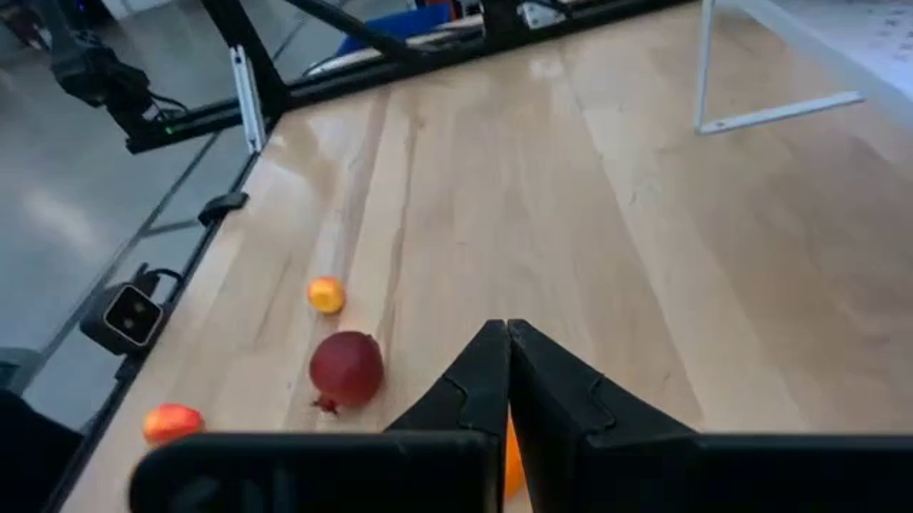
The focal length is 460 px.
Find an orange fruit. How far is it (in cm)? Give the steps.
Position in the image: (324, 289)
Opposite edges: (307, 294), (344, 294)
Size in pixels = 344 - 307 = 37 px
Physical size ≈ 2.9 cm
Depth = focal length × physical size / size in pixels = 460 × 2.9 / 37 = 36.1 cm
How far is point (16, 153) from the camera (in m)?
3.739
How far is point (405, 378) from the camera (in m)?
0.313
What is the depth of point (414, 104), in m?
0.610
